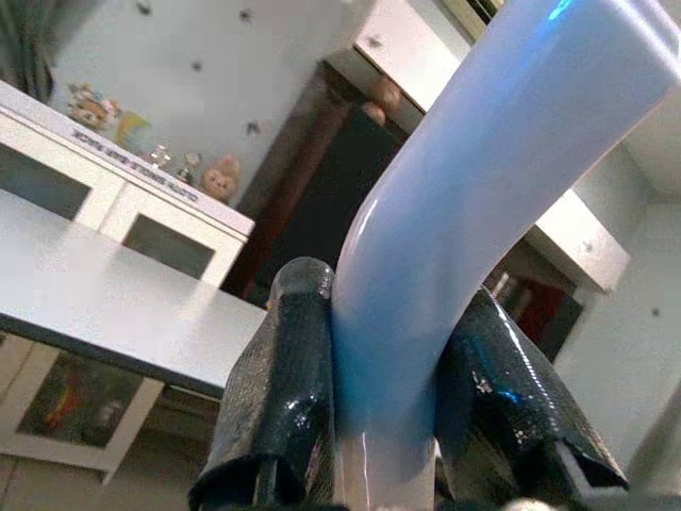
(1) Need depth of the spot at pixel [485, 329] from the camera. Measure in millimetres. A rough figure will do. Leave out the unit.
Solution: 62
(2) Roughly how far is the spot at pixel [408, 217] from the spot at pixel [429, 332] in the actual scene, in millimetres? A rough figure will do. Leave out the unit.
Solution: 18
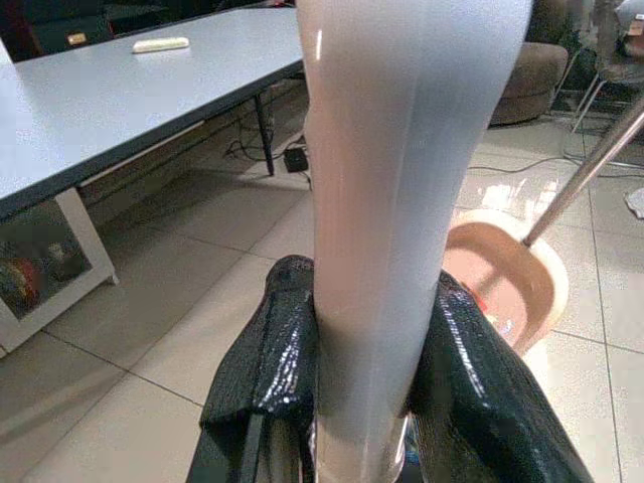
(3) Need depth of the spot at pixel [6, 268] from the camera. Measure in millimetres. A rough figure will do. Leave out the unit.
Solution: 970
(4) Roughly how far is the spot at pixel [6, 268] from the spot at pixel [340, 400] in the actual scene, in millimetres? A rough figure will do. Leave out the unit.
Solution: 1176
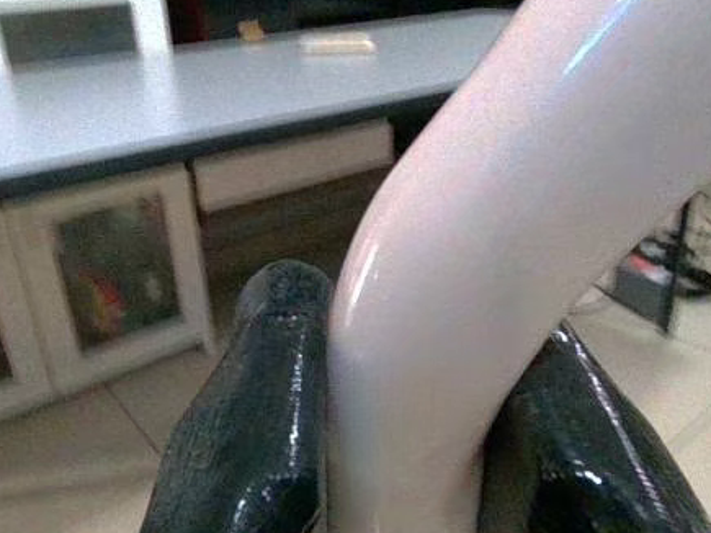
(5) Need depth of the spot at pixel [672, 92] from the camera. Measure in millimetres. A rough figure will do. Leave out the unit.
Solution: 58
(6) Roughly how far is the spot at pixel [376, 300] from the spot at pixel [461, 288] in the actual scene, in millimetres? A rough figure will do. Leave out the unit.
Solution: 9
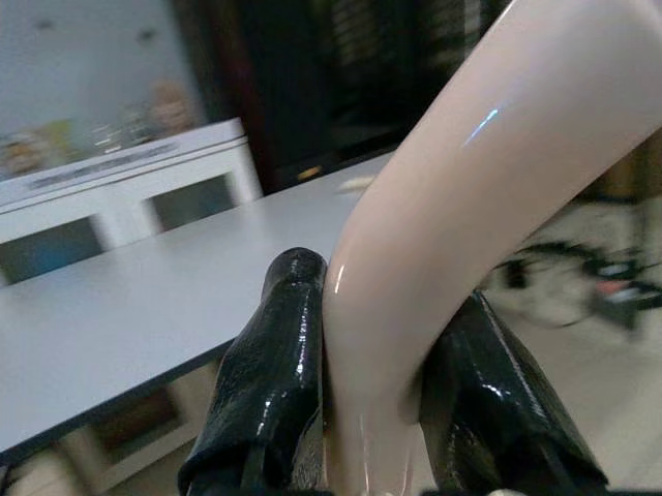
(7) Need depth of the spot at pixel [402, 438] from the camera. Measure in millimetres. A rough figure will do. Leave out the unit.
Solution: 77
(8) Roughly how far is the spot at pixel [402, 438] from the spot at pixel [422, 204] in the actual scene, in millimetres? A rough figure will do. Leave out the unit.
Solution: 45
